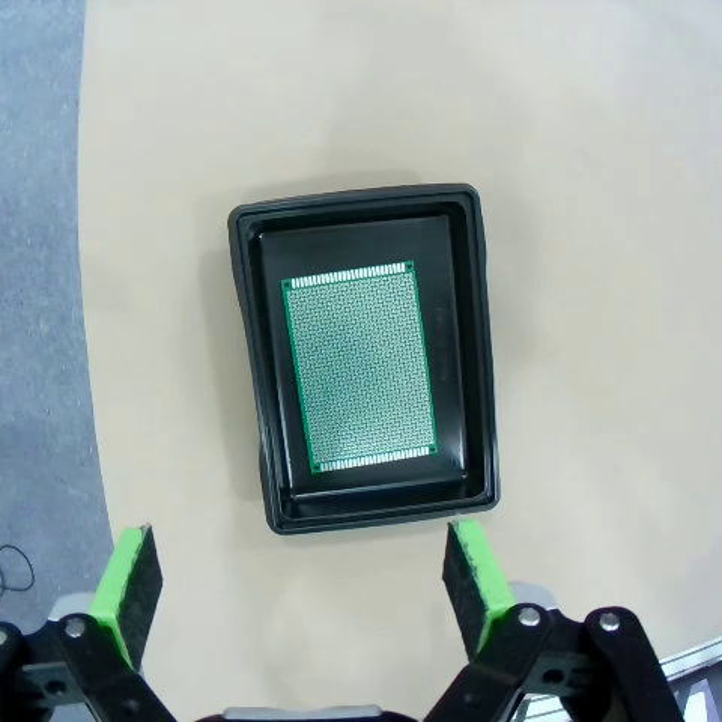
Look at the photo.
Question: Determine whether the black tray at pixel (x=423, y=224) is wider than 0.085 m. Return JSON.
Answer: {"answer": true}

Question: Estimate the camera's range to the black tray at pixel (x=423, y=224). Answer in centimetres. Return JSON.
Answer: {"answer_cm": 30.8}

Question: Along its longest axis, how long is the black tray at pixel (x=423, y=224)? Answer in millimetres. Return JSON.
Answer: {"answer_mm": 191}

